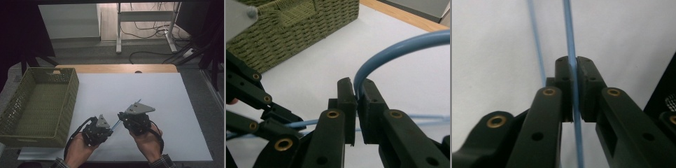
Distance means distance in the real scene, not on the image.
1. How far off is point x=358, y=143 from point x=378, y=8? No need to be exact.
Roughly 45 cm in a straight line.
2. What's the distance to point x=413, y=71 from the camera position? No need to be exact.
32 cm.
3. Need to know the nearer one: point x=411, y=9 or point x=342, y=72.
The closer one is point x=342, y=72.
4. Along the viewing direction, how far away is point x=306, y=106? No need to be exact.
It's about 27 cm away.
